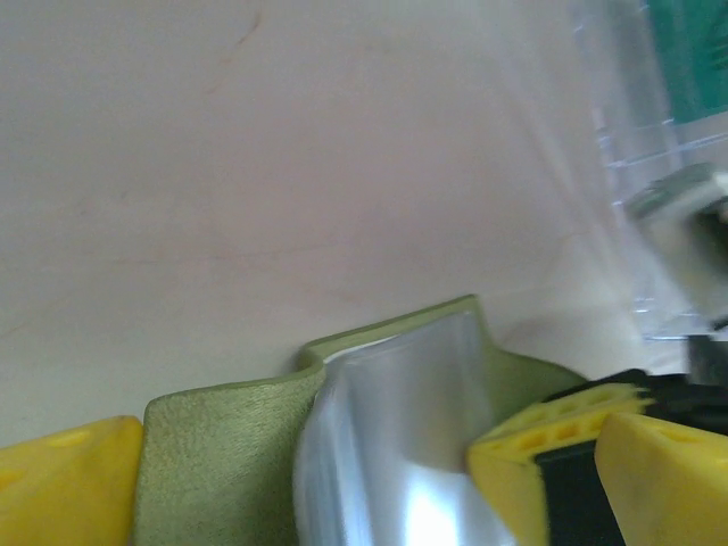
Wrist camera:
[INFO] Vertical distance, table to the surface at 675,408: 7.0 centimeters.
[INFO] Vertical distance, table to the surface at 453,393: 0.0 centimeters.
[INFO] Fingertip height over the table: 5.4 centimeters.
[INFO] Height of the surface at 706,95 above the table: 3.9 centimeters.
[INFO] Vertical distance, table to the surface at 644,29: 1.8 centimeters.
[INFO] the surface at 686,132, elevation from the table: 2.7 centimeters.
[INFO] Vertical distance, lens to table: 13.7 centimeters.
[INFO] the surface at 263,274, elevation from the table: 0.0 centimeters.
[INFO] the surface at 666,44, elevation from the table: 2.8 centimeters.
